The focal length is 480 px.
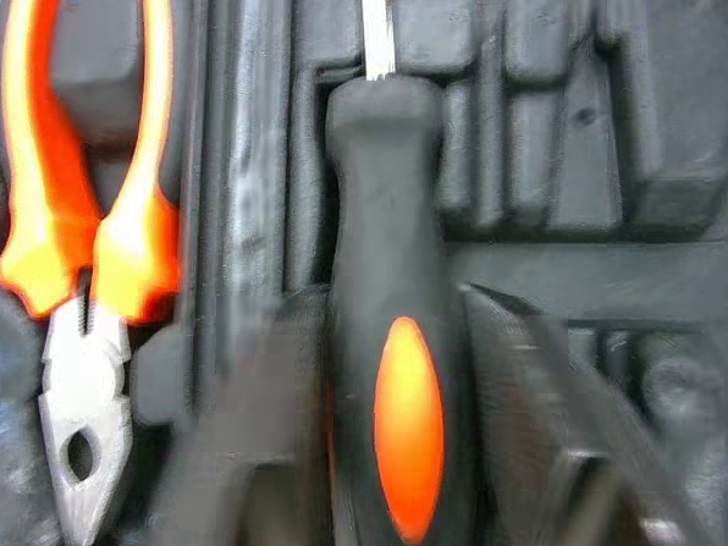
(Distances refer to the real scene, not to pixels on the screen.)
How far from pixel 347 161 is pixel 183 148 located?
4.3cm

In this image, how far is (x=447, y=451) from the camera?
2.87 inches

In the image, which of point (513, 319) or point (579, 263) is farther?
point (579, 263)

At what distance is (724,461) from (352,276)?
0.076 metres

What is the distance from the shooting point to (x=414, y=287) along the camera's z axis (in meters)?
0.080

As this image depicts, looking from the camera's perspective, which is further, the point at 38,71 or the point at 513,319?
the point at 38,71

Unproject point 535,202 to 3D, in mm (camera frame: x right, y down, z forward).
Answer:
(35, -15, 99)

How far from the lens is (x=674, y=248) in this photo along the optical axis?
0.326 feet

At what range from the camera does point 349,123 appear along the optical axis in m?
0.089

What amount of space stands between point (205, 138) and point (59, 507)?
3.55 inches

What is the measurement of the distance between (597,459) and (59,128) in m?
0.136

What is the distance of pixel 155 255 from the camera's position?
108mm

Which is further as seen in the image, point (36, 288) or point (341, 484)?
point (36, 288)

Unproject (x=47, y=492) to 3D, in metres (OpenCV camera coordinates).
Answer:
(-0.073, 0.051, 0.112)

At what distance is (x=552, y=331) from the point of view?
0.234ft

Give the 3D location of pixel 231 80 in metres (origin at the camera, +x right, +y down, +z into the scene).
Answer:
(-0.028, -0.041, 0.103)

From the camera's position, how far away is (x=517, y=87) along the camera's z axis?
0.329 feet

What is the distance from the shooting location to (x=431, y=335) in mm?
77

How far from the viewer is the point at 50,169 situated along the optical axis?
118 millimetres

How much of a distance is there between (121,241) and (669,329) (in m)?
0.118

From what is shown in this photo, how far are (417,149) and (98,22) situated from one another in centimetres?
8.6
